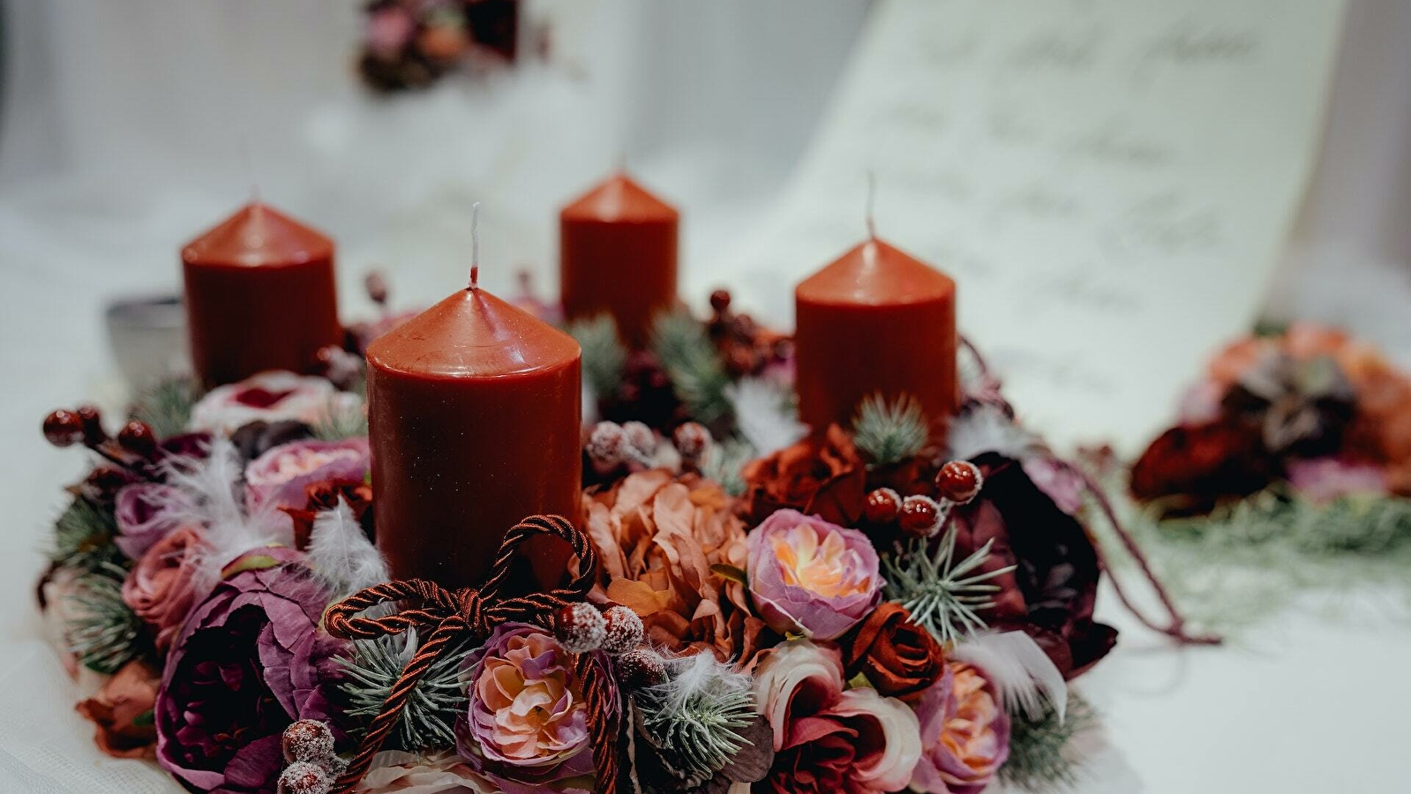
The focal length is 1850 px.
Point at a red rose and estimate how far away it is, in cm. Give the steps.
Location: (809, 480)
Edge pixels: (748, 488), (866, 471)
Size in pixels = √((866 − 748)² + (488 − 471)²) = 119 px
True size ≈ 3.8 cm
Distance = focal length × true size / size in pixels = 1850 × 3.8 / 119 = 59.1 cm
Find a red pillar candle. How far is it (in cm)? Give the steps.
Location: (471, 438)
Edge pixels: (454, 587), (485, 294)
Size in pixels = √((485 − 454)² + (587 − 294)²) = 295 px
True size ≈ 8.4 cm
Distance = focal length × true size / size in pixels = 1850 × 8.4 / 295 = 52.7 cm
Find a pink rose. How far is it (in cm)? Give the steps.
Location: (268, 402)
Edge pixels: (191, 410), (356, 395)
Size in pixels = √((356 − 191)² + (410 − 395)²) = 166 px
True size ≈ 5.8 cm
Distance = focal length × true size / size in pixels = 1850 × 5.8 / 166 = 64.6 cm
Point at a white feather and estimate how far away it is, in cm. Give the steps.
Location: (223, 508)
Edge pixels: (192, 457), (249, 550)
Size in pixels = √((249 − 192)² + (550 − 457)²) = 109 px
True size ≈ 3.4 cm
Distance = focal length × true size / size in pixels = 1850 × 3.4 / 109 = 57.7 cm
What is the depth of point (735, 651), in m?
0.55
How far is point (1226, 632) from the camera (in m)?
0.69
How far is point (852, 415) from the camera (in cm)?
61.6
